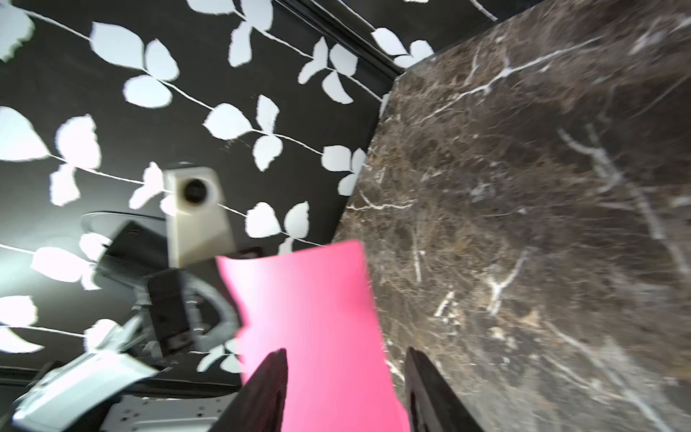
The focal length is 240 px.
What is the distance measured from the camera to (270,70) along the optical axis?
59.8 cm

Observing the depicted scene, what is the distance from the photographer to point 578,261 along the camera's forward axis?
0.207 m

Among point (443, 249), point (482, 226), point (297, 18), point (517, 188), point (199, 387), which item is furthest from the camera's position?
point (199, 387)

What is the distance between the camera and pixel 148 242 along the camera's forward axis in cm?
25.2

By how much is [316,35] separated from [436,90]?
1.143 ft

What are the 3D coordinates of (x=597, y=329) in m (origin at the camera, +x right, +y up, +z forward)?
(0.197, -0.076, 0.185)

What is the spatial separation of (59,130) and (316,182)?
22.14 inches

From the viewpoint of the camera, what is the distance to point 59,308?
58.9 cm

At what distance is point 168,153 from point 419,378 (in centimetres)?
69.4

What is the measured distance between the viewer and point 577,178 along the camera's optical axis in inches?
8.86

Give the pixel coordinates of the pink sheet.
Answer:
[307,299]

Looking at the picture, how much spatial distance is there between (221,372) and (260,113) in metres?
0.738

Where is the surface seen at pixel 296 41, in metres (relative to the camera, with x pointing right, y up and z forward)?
(-0.113, 0.417, 0.600)

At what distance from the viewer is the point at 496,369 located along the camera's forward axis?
9.34 inches

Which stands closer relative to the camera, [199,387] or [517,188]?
[517,188]

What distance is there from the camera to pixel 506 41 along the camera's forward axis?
0.350 m

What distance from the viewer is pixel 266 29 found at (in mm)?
575

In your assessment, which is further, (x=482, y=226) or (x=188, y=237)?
(x=482, y=226)
